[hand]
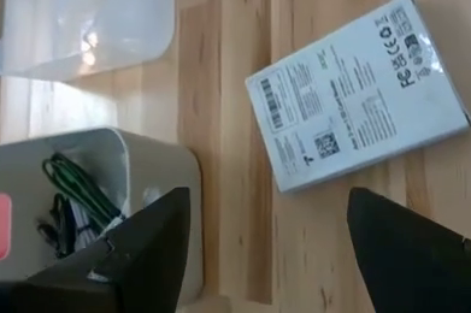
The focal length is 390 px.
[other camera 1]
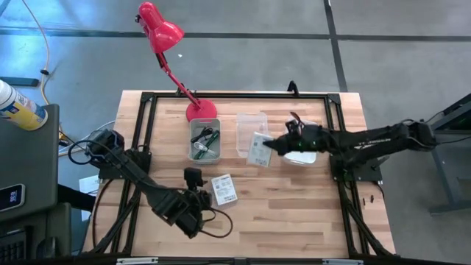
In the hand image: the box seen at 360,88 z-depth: 9 inches
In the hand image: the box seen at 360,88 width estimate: 5 inches
